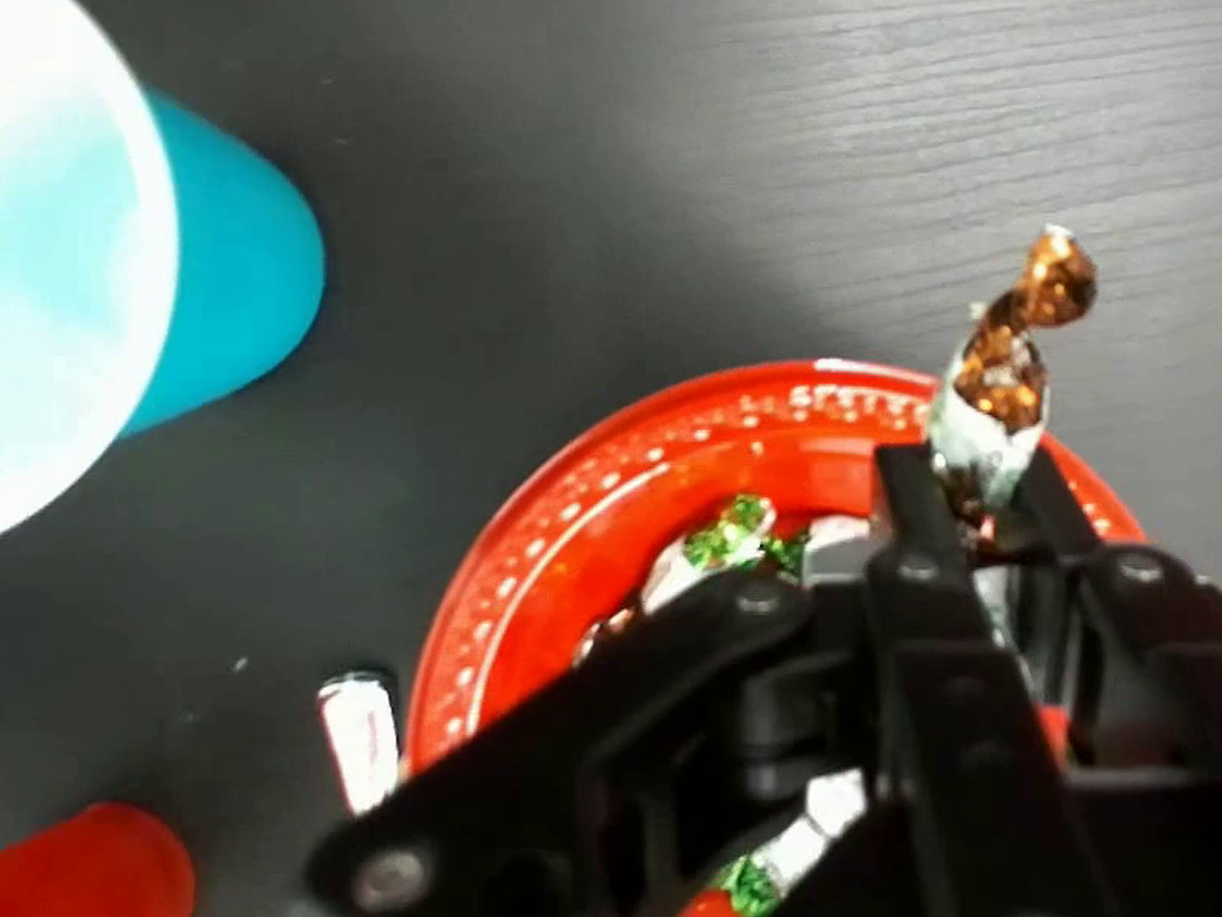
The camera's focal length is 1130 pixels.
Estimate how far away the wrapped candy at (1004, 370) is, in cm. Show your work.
Real span ~ 1.3 cm
Edge pixels: (958, 351), (1046, 388)
Span in the image = sqrt((1046 - 958)**2 + (388 - 351)**2) = 95 px
Distance = focal length * real span / span in the image = 1130 * 1.3 / 95 = 15.5 cm
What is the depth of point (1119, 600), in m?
0.12
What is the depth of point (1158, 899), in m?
0.08
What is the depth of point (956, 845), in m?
0.08
